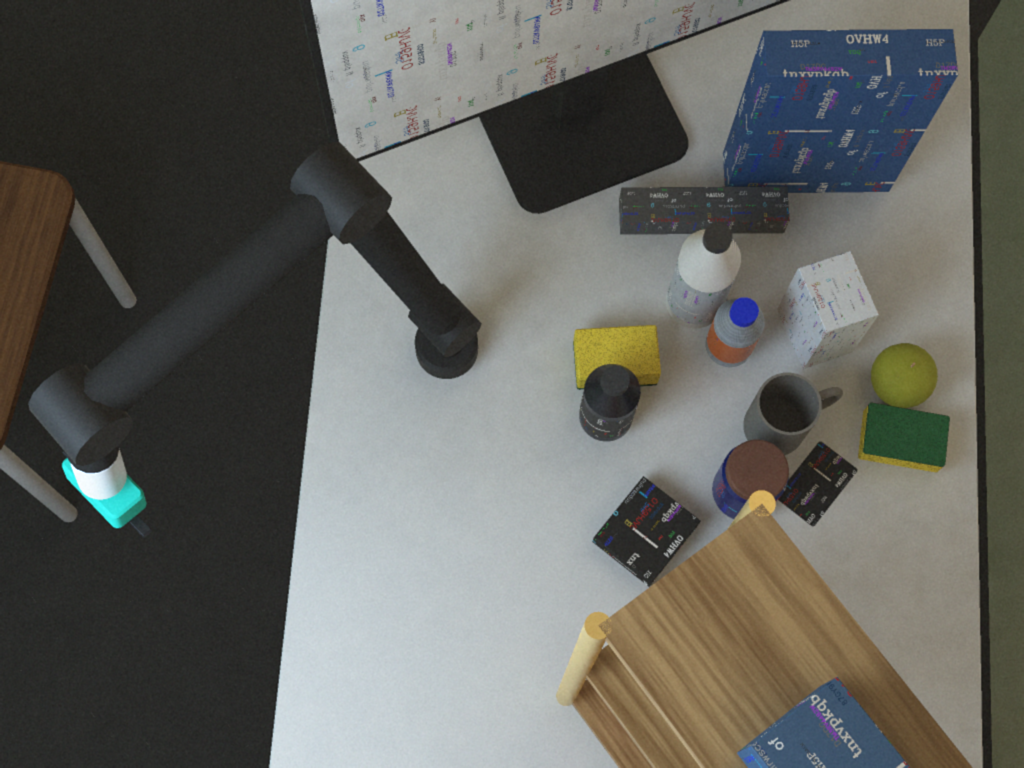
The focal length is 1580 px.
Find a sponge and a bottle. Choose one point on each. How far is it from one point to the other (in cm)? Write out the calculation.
Sponge: pixel (619, 351), depth ≈ 177.9 cm
Bottle: pixel (734, 332), depth ≈ 173.2 cm
Difference across the image ≈ 12.4 cm
Depth difference = 177.9 − 173.2 = 4.7 cm
Straight-line distance = √(difference across the image² + depth difference²) = √(12.4² + 4.7²) = 13.3 cm
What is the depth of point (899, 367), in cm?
175.2
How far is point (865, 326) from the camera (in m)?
1.730
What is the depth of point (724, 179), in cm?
188.6
